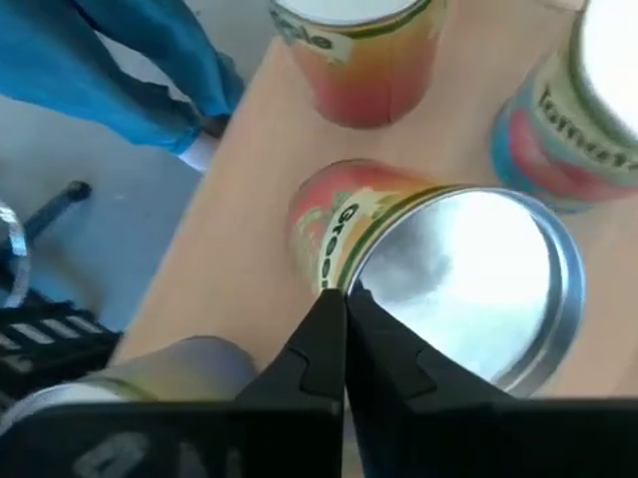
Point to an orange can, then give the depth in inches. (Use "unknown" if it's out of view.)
(358, 53), 6 inches
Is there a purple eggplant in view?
No
